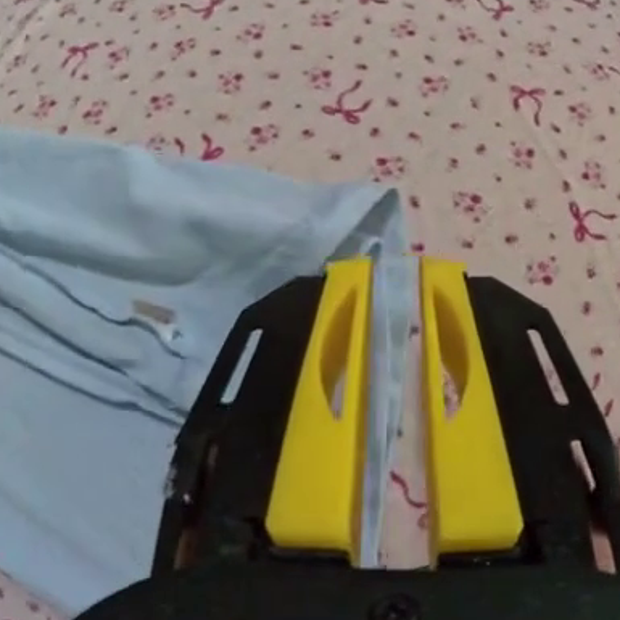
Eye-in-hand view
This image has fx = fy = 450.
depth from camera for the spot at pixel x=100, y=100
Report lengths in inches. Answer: 9.5 inches from the camera.
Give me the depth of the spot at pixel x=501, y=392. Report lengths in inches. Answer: It's 3.0 inches away.
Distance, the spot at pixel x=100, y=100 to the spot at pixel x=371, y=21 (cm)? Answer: 17.3 centimetres or so.
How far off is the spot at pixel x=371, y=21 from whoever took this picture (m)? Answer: About 0.242 metres.
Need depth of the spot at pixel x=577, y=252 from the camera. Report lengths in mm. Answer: It's roughly 199 millimetres from the lens.
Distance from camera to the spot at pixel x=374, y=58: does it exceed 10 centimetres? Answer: Yes
